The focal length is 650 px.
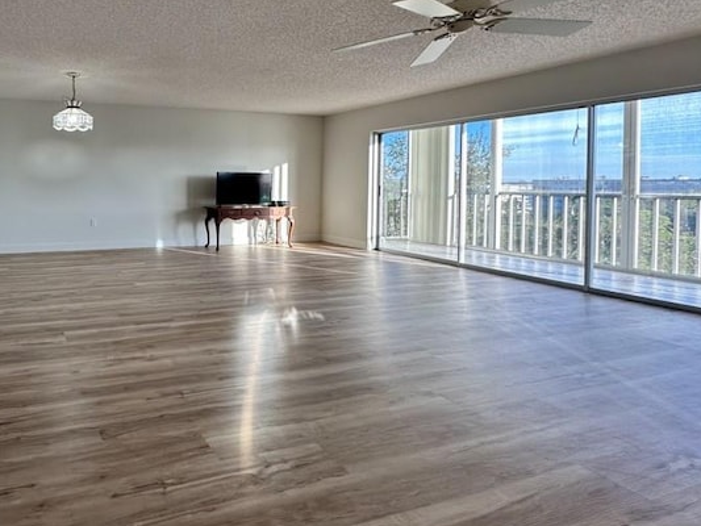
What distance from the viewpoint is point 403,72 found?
6.87 meters

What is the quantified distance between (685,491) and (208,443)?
1.77 metres

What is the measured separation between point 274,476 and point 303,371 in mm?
1306

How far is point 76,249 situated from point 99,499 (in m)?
8.37

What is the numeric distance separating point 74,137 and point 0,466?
26.8ft

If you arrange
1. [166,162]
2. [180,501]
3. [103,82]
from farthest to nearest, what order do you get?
[166,162], [103,82], [180,501]

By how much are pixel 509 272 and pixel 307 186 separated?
4863 mm

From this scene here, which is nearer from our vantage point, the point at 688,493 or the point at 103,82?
the point at 688,493

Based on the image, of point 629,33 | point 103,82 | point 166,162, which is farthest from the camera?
point 166,162

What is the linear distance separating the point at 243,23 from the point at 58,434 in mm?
3233

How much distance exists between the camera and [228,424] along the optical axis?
2.85m

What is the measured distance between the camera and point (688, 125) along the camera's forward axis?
6.41 meters

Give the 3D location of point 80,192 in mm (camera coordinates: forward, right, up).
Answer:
(9809, -4008, 1049)

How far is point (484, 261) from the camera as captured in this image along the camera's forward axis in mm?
8509

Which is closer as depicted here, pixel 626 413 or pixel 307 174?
pixel 626 413

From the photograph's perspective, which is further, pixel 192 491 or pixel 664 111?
pixel 664 111

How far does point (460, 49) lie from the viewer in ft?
18.6

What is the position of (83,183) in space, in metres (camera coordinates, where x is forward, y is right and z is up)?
(9.80, -3.97, 1.18)

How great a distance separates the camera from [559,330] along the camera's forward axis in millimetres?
4640

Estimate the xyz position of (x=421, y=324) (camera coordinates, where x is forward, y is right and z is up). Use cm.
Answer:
(485, 53, -45)

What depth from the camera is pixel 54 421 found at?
2880 mm

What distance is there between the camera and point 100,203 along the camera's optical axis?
9928 mm

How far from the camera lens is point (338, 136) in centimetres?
1083
